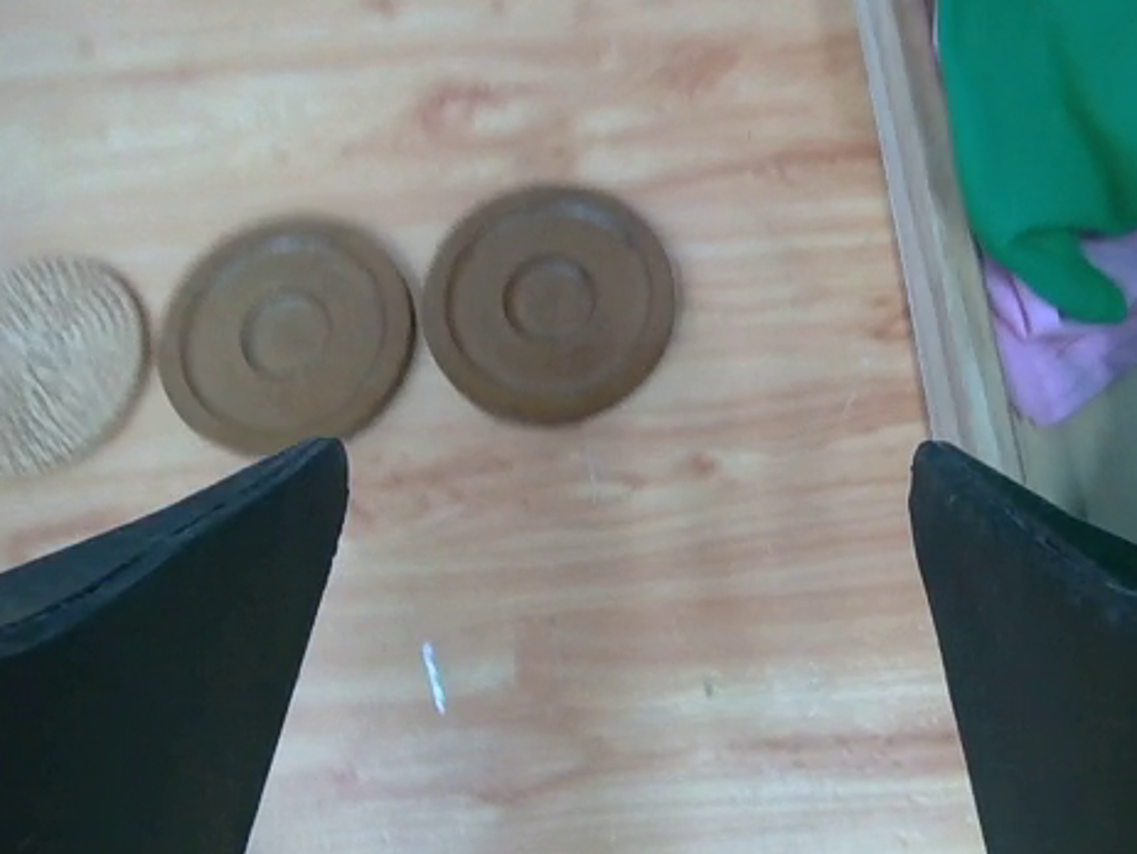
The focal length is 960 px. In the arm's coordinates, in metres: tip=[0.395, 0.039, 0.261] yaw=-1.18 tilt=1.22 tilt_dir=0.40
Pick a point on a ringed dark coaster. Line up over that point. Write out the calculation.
Ringed dark coaster: at (550, 286)
Spot straight below the gripper: (658, 608)
Offset right in the image ~ -0.047 m
Offset up in the image ~ 0.134 m
Image right, in the arm's axes = (cos(yaw), sin(yaw)) = (cos(-1.18), sin(-1.18)) = (0.381, -0.925)
Image up, in the arm's axes = (-sin(yaw), cos(yaw)) = (0.925, 0.381)
Move = offset right * image right + offset up * image up = -0.047 * (0.381, -0.925) + 0.134 * (0.925, 0.381) = (0.106, 0.095) m
Target = tip + move = (0.395, 0.039) + (0.106, 0.095) = (0.501, 0.134) m
Distance to move = sqrt(0.106**2 + 0.095**2) = 0.142 m
Already lined up (within 0.02 m)? 0.142 >= 0.02, so no
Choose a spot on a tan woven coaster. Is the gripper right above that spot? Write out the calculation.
Tan woven coaster: at (40, 353)
Spot straight below the gripper: (658, 608)
Offset right in the image ~ -0.272 m
Offset up in the image ~ 0.107 m
Image right, in the arm's axes = (cos(yaw), sin(yaw)) = (cos(-1.18), sin(-1.18)) = (0.381, -0.925)
Image up, in the arm's axes = (-sin(yaw), cos(yaw)) = (0.925, 0.381)
Move = offset right * image right + offset up * image up = -0.272 * (0.381, -0.925) + 0.107 * (0.925, 0.381) = (-0.005, 0.292) m
Target = tip + move = (0.395, 0.039) + (-0.005, 0.292) = (0.390, 0.331) m
Distance to move = sqrt((-0.005)**2 + 0.292**2) = 0.292 m
Lined up (within 0.02 m)? 0.292 >= 0.02, so no
